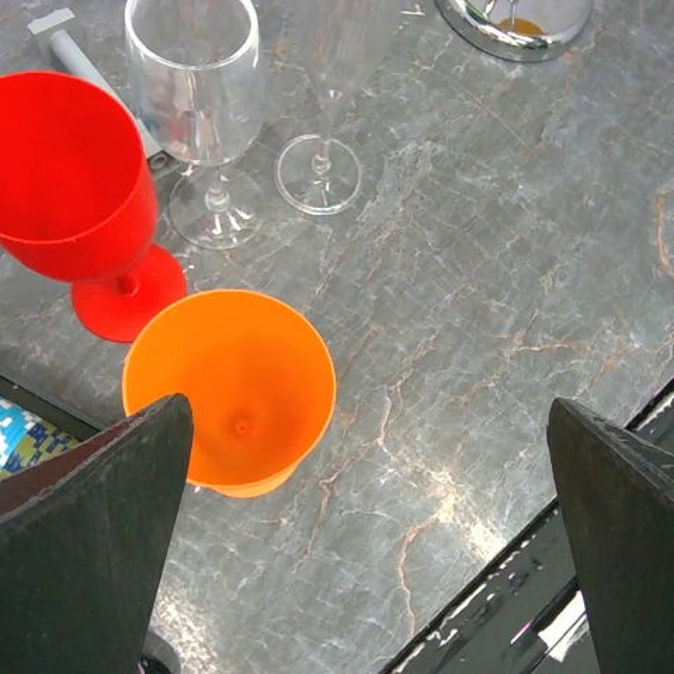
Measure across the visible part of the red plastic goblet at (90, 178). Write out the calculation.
Actual size ≈ 7.7 cm
Opposite edges: (16, 257), (137, 129)
Apparent size = √((137 − 16)² + (257 − 129)²) = 176 px
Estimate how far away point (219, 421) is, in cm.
32.1
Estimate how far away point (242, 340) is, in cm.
28.5
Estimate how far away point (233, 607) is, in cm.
37.0
